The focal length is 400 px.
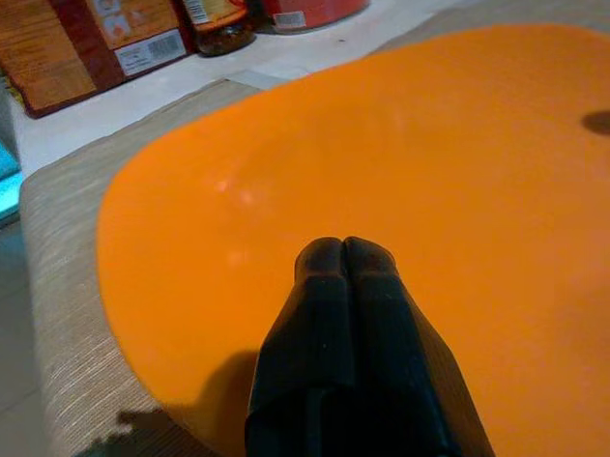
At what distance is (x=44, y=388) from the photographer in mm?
142

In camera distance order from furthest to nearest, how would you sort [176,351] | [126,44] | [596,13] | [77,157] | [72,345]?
[126,44]
[77,157]
[596,13]
[72,345]
[176,351]

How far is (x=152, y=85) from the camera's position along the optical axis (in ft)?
1.290

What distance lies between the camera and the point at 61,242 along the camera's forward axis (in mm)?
210

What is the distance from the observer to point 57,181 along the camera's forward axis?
10.94 inches

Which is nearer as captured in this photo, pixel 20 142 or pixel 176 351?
pixel 176 351

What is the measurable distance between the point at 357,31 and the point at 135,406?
359 millimetres

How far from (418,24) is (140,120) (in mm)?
251

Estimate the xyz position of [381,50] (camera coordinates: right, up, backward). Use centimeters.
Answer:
(6.1, 14.3, -31.3)

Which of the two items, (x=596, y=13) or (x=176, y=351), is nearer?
(x=176, y=351)

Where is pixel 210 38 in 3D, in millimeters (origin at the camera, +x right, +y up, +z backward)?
(-91, 183, -376)

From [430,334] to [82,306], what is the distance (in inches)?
5.92

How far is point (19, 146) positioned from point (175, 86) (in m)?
0.155

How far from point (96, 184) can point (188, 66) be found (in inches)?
7.87

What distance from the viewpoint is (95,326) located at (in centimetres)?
15.3

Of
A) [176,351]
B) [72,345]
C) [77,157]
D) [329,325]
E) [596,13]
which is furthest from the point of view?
[77,157]

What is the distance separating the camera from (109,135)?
1.049 ft

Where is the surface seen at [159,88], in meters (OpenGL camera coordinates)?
(-0.143, 0.138, -0.385)

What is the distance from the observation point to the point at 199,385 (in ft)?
0.371

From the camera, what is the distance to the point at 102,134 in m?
0.330

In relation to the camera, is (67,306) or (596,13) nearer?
(67,306)

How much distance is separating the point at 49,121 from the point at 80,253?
0.273 metres

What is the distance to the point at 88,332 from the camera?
0.497 ft
